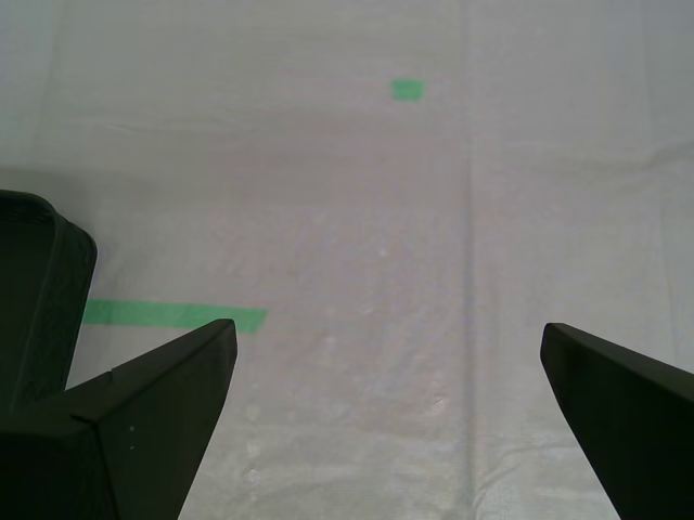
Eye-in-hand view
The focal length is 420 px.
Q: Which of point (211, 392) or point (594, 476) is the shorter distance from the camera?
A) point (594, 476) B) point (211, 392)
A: B
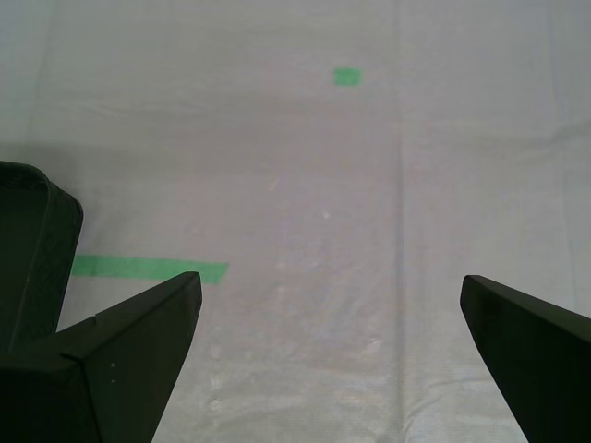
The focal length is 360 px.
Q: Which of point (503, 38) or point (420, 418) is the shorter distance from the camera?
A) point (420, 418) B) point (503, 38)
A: A
